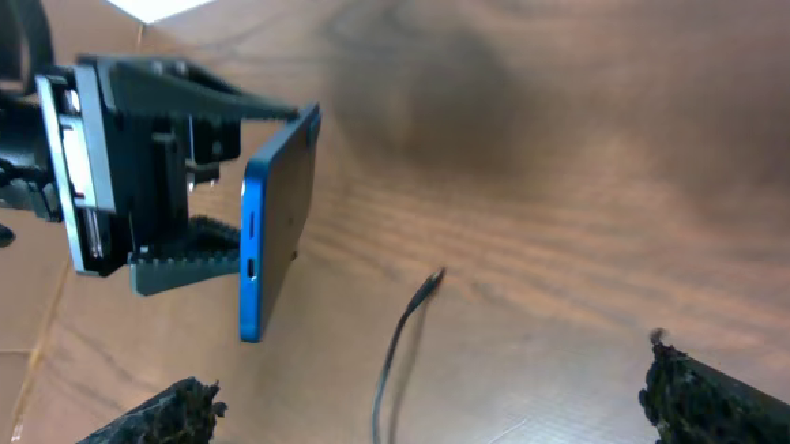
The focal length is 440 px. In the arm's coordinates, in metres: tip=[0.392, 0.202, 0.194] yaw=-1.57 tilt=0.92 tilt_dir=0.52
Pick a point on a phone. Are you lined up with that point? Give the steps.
Phone: pixel (262, 252)
Where the gripper would land if lowered straight down: (602, 400)
Error right in the picture ≈ -0.067 m
Error up in the picture ≈ 0.048 m
Picture right, in the arm's axes = (cos(yaw), sin(yaw)) = (cos(-1.57), sin(-1.57)) = (0.001, -1.000)
Picture up, in the arm's axes = (-sin(yaw), cos(yaw)) = (1.000, 0.001)
Move = error right × picture right + error up × picture up = -0.067 × (0.001, -1.000) + 0.048 × (1.000, 0.001) = (0.048, 0.067) m
New position = tip + move = (0.392, 0.202) + (0.048, 0.067) = (0.440, 0.269) m
Distance to move = √(0.048² + 0.067²) = 0.082 m
Lined up (within 0.02 m)? 0.082 ≥ 0.02, so no
